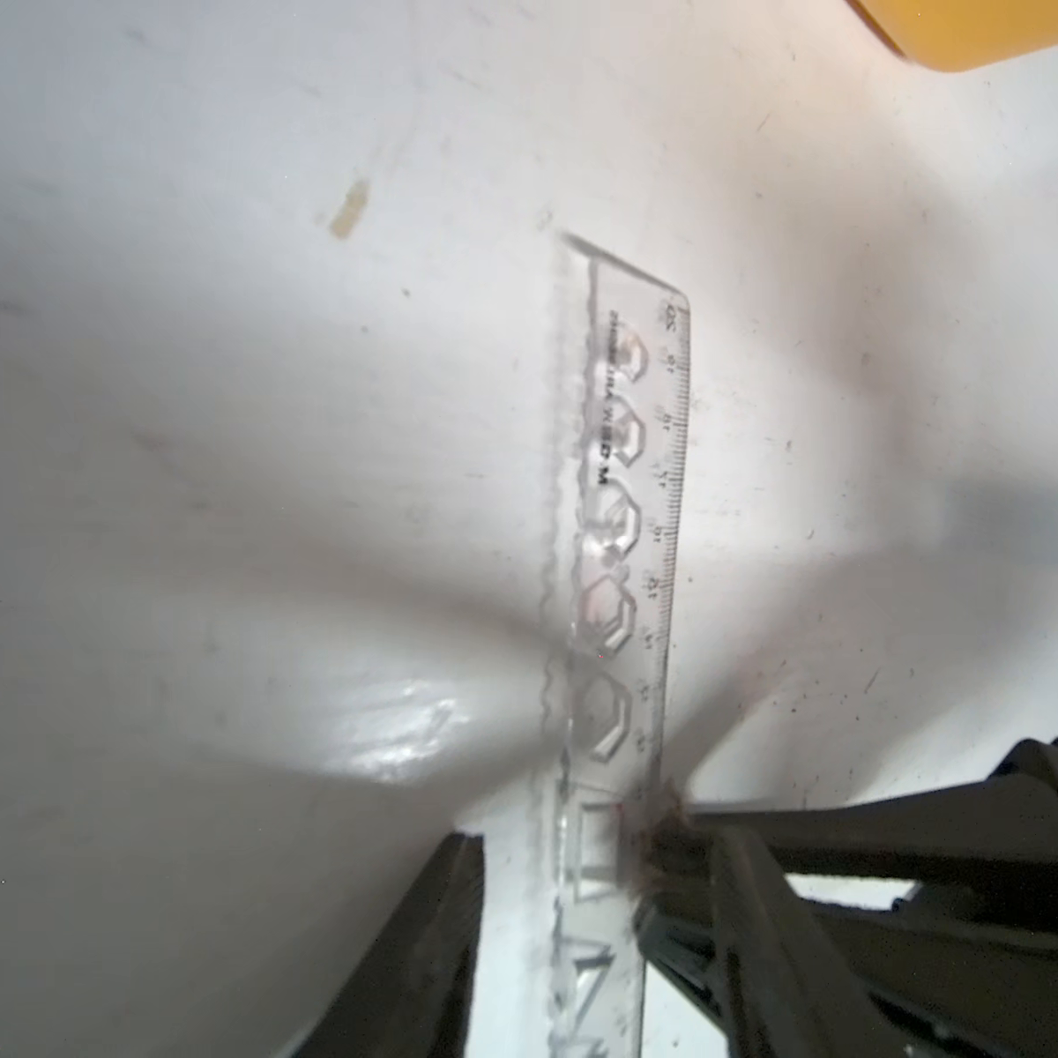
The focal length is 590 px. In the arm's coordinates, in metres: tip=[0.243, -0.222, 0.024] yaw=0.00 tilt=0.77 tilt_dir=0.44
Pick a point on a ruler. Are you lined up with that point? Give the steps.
Ruler: pixel (620, 549)
Spot straight below the gripper: (545, 807)
Offset right in the image: about 0.017 m
Offset up in the image: about 0.042 m
Image right, in the arm's axes = (cos(yaw), sin(yaw)) = (cos(0.00), sin(0.00)) = (1.000, 0.000)
Image up, in the arm's axes = (-sin(yaw), cos(yaw)) = (0.000, 1.000)
Move = offset right * image right + offset up * image up = 0.017 * (1.000, 0.000) + 0.042 * (0.000, 1.000) = (0.017, 0.042) m
New position = tip + move = (0.243, -0.222) + (0.017, 0.042) = (0.260, -0.180) m
Length of the move = sqrt(0.017^2 + 0.042^2) = 0.045 m
Lined up (within 0.02 m)? 0.045 >= 0.02, so no
